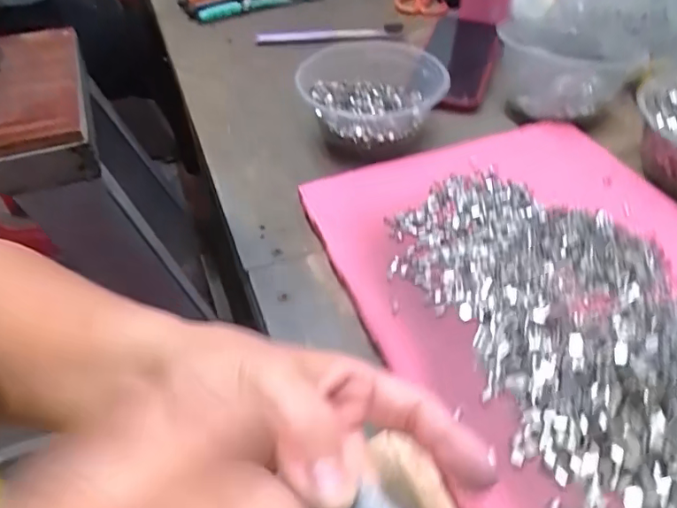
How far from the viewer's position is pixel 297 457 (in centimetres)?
16.4

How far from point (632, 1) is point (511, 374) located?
23.26 inches

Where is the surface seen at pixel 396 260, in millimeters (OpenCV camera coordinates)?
(42, 5, 378)

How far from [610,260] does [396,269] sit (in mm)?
149

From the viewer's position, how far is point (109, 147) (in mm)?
942

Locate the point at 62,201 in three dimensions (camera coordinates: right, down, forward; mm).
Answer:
(-331, -63, 657)

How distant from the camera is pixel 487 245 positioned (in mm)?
384

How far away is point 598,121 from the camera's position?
1.650ft

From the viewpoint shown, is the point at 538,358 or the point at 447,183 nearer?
the point at 538,358

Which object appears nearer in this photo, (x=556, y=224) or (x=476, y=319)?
(x=476, y=319)

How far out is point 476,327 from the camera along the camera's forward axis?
33.7cm

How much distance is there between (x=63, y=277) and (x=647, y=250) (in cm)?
38.3

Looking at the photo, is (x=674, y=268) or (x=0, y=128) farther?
(x=0, y=128)

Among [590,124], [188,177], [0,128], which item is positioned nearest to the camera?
[590,124]

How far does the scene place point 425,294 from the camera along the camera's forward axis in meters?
0.357

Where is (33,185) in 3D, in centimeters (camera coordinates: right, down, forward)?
(-36.2, -8.1, 64.9)

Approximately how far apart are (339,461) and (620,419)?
0.189 metres

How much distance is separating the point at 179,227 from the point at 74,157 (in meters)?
0.437

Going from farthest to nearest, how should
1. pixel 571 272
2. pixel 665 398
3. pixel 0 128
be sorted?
pixel 0 128 > pixel 571 272 > pixel 665 398

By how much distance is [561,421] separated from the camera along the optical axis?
0.945ft

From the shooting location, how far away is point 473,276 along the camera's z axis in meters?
0.363

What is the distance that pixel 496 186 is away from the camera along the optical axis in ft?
1.394

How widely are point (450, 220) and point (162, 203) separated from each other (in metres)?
0.766
